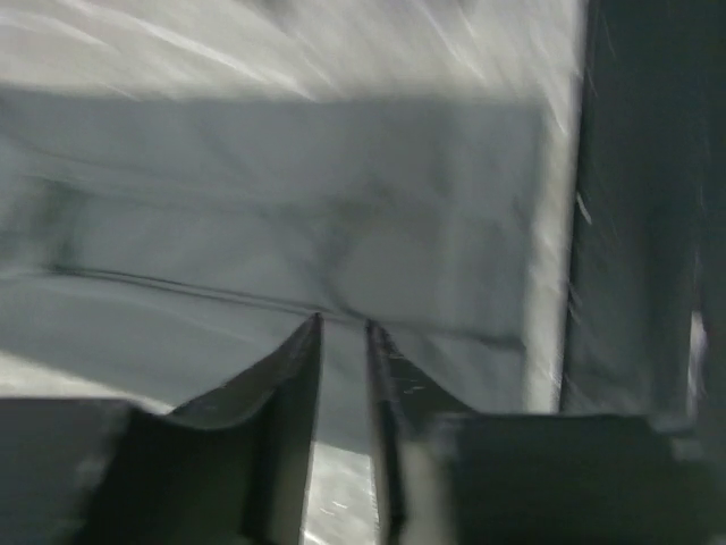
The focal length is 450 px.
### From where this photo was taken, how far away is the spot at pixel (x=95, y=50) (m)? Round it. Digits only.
0.38

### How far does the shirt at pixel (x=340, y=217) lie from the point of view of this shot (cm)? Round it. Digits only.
31

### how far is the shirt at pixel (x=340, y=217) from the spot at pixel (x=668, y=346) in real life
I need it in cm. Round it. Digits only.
21

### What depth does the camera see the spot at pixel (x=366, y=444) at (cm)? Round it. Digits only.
29

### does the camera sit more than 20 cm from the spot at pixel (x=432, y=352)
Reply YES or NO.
YES

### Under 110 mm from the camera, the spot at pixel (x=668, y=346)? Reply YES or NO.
NO

